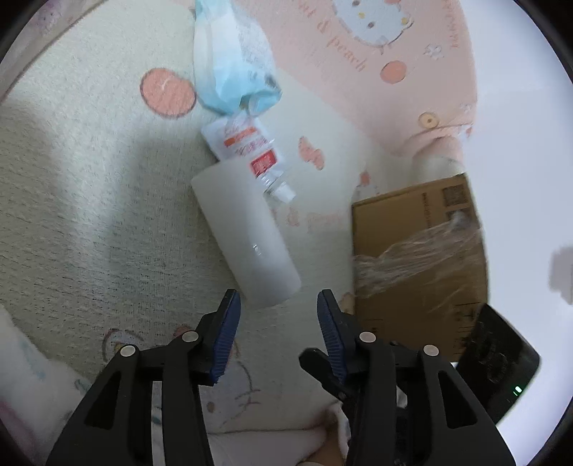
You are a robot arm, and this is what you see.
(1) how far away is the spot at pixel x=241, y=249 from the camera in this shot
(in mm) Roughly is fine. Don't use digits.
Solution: One hundred thirty-three millimetres
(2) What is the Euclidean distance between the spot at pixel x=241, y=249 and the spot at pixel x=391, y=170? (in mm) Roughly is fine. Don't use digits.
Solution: Five hundred twenty-eight millimetres
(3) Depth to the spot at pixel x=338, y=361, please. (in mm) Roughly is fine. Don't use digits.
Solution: Seventy-one millimetres
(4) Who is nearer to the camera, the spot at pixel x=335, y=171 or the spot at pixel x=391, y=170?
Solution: The spot at pixel x=335, y=171
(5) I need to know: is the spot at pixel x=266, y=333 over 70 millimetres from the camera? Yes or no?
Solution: Yes
